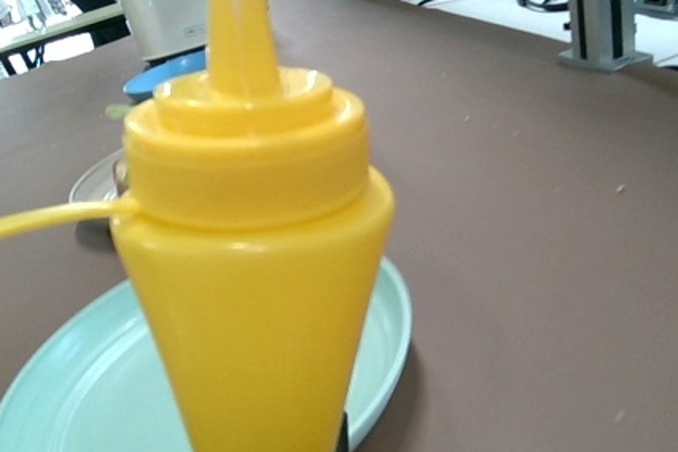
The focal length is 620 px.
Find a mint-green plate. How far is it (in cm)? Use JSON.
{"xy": [86, 419], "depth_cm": 29.4}
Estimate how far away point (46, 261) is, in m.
0.484
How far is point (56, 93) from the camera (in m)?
1.102
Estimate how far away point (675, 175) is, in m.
0.360
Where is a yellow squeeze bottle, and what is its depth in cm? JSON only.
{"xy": [250, 237], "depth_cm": 7.9}
